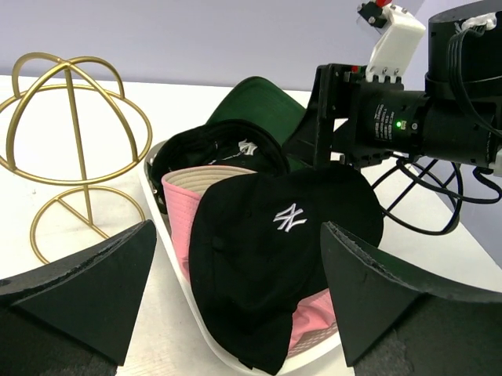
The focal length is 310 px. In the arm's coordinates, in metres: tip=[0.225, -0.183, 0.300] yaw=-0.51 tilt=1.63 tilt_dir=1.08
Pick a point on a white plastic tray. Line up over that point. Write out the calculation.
White plastic tray: pixel (314, 344)
Where the gripper would land: (169, 366)
Gap right in the picture ≈ 0.143 m
Gap up in the picture ≈ 0.016 m
Picture right, in the arm's axes = (cos(yaw), sin(yaw)) = (cos(-0.51), sin(-0.51)) = (0.873, -0.488)
Picture up, in the arm's axes = (-sin(yaw), cos(yaw)) = (0.488, 0.873)
Move = gap right × picture right + gap up × picture up = 0.143 × (0.873, -0.488) + 0.016 × (0.488, 0.873) = (0.133, -0.056) m
Target = tip + move = (0.225, -0.183) + (0.133, -0.056) = (0.358, -0.239) m
Distance to move = √(0.133² + (-0.056)²) = 0.144 m
Lined up before the move (within 0.02 m)? 0.144 ≥ 0.02, so no
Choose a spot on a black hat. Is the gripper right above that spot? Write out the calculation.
Black hat: pixel (255, 262)
Where the gripper would land: (169, 366)
Gap right in the picture ≈ 0.061 m
Gap up in the picture ≈ 0.078 m
Picture right, in the arm's axes = (cos(yaw), sin(yaw)) = (cos(-0.51), sin(-0.51)) = (0.873, -0.488)
Picture up, in the arm's axes = (-sin(yaw), cos(yaw)) = (0.488, 0.873)
Move = gap right × picture right + gap up × picture up = 0.061 × (0.873, -0.488) + 0.078 × (0.488, 0.873) = (0.091, 0.038) m
Target = tip + move = (0.225, -0.183) + (0.091, 0.038) = (0.316, -0.145) m
Distance to move = √(0.091² + 0.038²) = 0.099 m
Lined up (within 0.02 m)? 0.099 ≥ 0.02, so no
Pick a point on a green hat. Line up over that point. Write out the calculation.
Green hat: pixel (255, 101)
Where the gripper would land: (169, 366)
Gap right in the picture ≈ 0.050 m
Gap up in the picture ≈ 0.341 m
Picture right, in the arm's axes = (cos(yaw), sin(yaw)) = (cos(-0.51), sin(-0.51)) = (0.873, -0.488)
Picture up, in the arm's axes = (-sin(yaw), cos(yaw)) = (0.488, 0.873)
Move = gap right × picture right + gap up × picture up = 0.050 × (0.873, -0.488) + 0.341 × (0.488, 0.873) = (0.210, 0.273) m
Target = tip + move = (0.225, -0.183) + (0.210, 0.273) = (0.435, 0.090) m
Distance to move = √(0.210² + 0.273²) = 0.344 m
Lined up before the move (within 0.02 m)? 0.344 ≥ 0.02, so no
